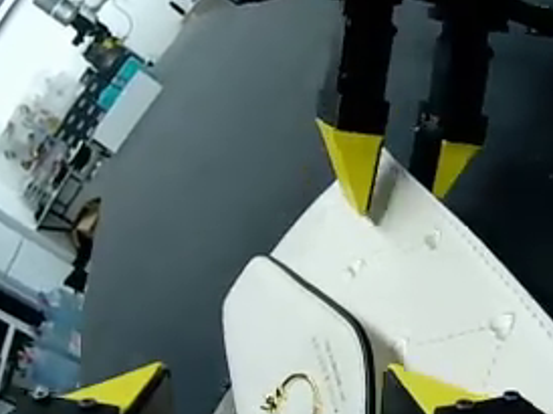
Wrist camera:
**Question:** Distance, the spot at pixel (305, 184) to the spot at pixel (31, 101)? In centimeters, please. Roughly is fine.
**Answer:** Approximately 594 cm.

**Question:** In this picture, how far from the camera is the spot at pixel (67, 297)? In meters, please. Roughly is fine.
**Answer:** Maybe 3.55 m.

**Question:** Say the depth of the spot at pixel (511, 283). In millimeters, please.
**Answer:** Estimated at 118 mm.

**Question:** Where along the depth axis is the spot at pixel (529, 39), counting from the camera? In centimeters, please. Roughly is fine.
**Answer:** It's about 23 cm away.

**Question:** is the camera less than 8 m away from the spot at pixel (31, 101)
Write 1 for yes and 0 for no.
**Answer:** 1

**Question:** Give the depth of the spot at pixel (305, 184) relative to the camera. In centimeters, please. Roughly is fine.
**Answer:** 35 cm or so.

